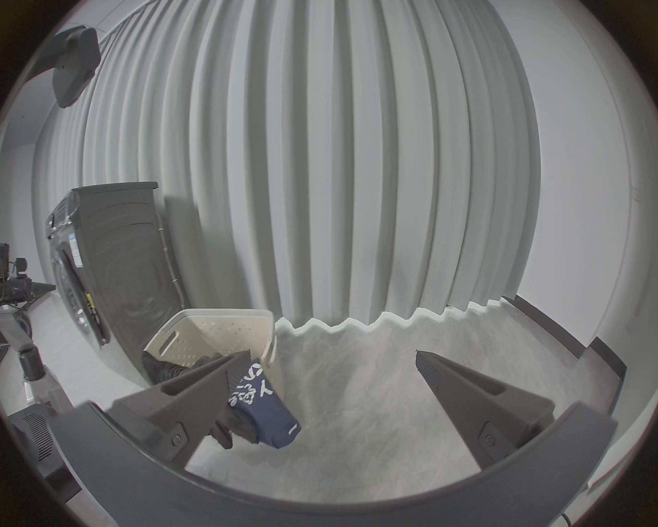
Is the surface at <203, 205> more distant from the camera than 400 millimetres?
yes
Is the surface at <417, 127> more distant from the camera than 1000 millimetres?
no
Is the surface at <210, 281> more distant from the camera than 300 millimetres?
yes
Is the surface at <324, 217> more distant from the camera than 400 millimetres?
yes
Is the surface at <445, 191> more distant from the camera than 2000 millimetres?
no
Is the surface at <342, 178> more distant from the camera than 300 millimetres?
yes
